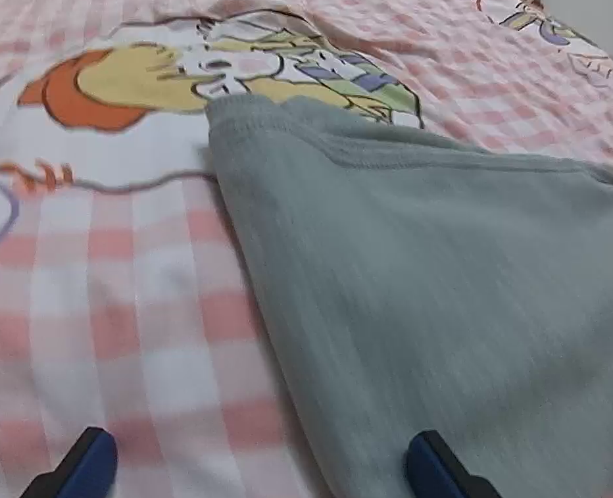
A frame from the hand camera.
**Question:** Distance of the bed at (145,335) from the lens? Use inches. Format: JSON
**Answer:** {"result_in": 4.4}

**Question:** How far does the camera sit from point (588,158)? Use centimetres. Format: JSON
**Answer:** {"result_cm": 29.3}

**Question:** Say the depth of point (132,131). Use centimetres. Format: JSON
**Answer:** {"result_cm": 17.8}

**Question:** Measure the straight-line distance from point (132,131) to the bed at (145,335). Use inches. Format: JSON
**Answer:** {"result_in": 4.5}

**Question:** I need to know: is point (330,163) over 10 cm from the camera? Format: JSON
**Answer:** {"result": true}

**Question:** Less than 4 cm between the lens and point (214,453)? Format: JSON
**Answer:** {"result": false}

